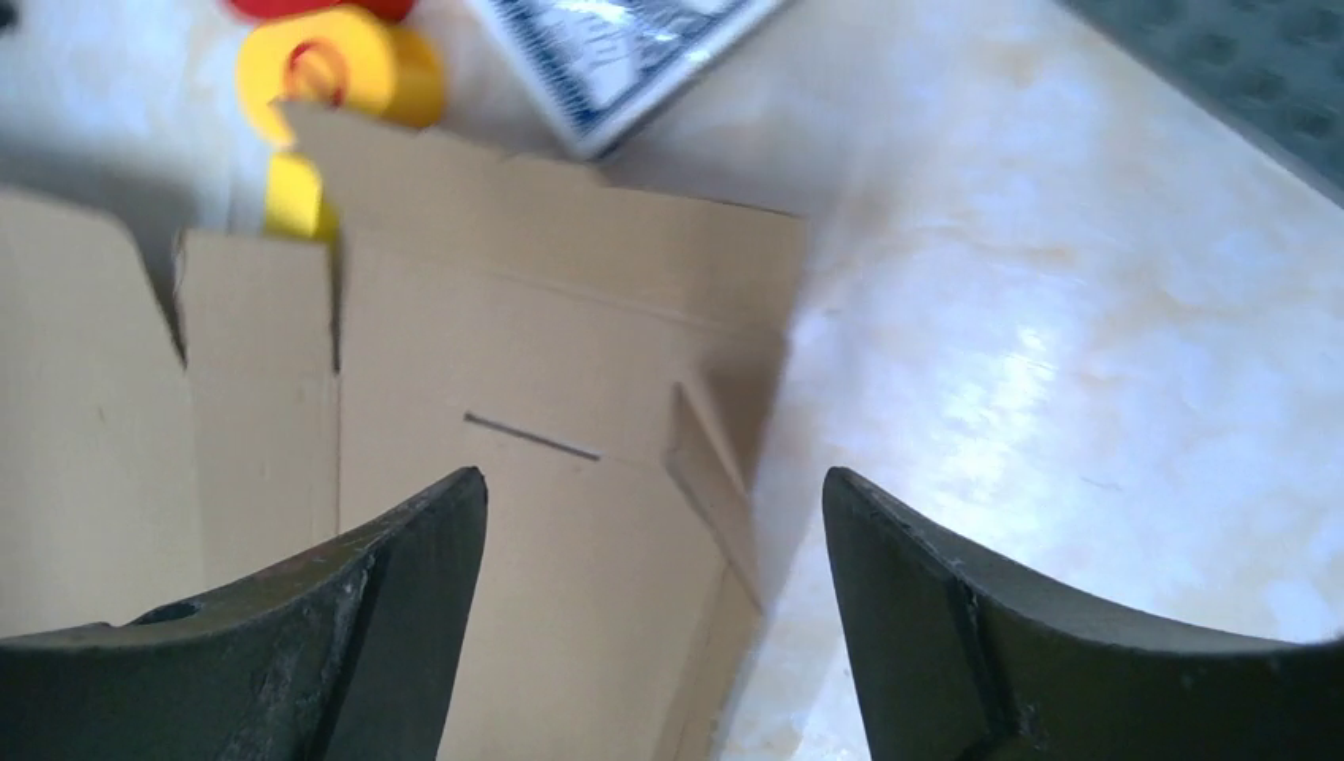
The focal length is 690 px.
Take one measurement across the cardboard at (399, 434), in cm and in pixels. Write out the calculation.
Actual span ≈ 26.6 cm
Opposite edges: (144, 372), (750, 521)
Span in pixels = √((750 − 144)² + (521 − 372)²) = 624 px
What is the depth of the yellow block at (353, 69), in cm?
22.9
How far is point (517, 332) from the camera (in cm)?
26.6
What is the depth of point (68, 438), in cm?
32.1
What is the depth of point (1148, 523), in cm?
22.3
